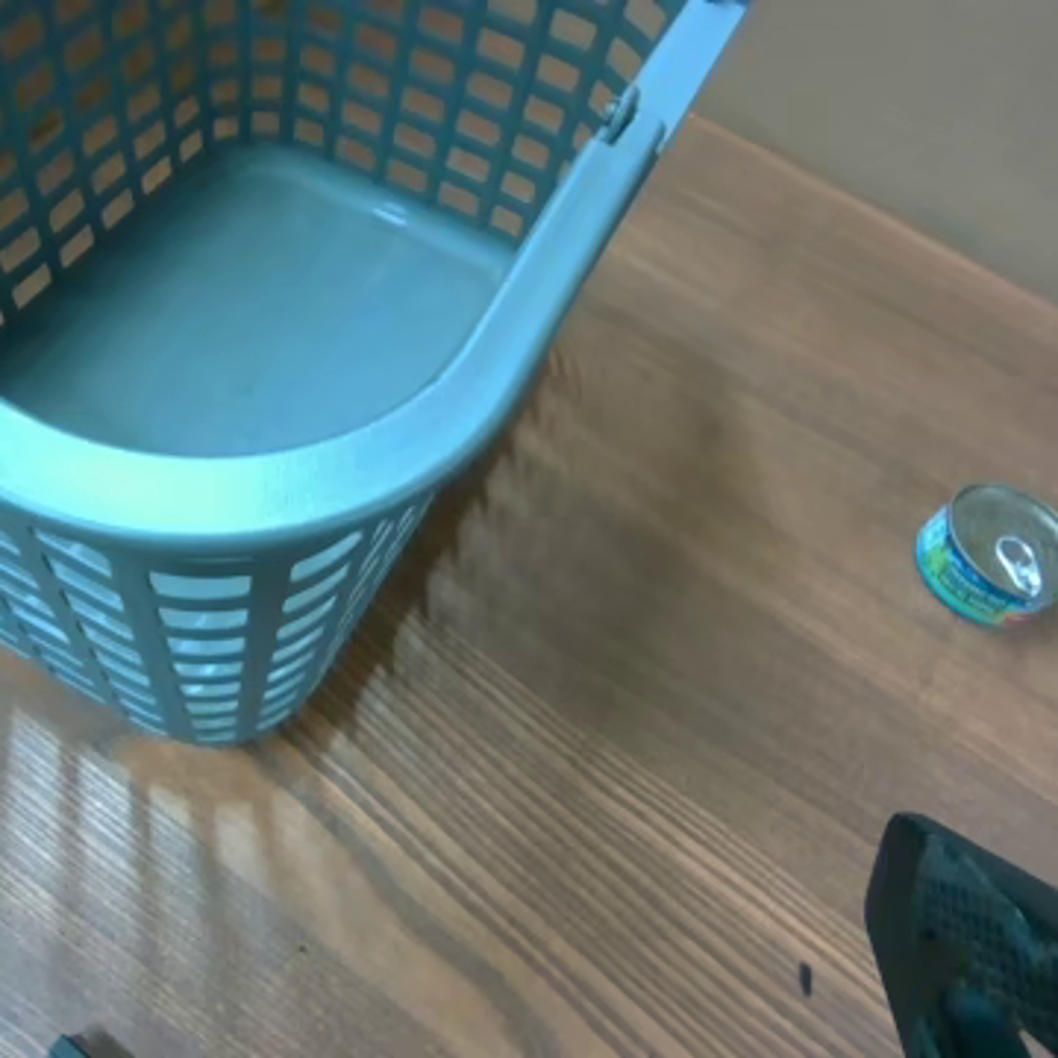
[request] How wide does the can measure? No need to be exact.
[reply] 71 millimetres.
